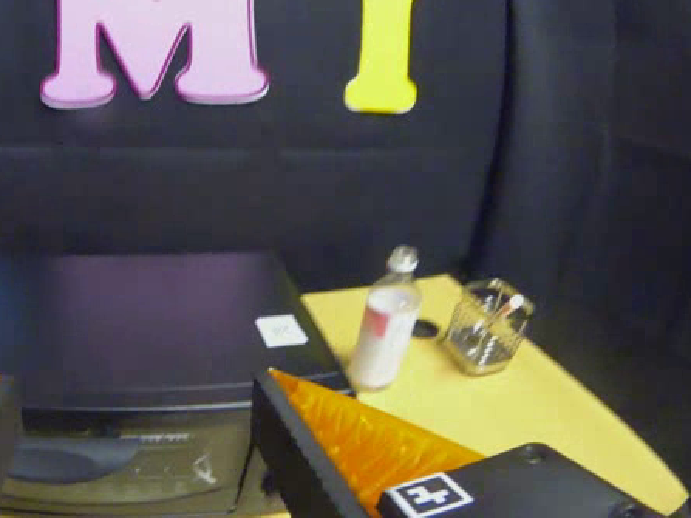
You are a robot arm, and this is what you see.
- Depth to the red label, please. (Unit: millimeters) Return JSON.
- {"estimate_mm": 552}
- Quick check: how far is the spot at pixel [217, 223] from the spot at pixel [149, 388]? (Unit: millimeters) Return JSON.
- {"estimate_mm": 554}
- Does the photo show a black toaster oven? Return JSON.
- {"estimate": true}
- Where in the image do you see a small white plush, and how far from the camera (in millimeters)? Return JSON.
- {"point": null, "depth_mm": null}
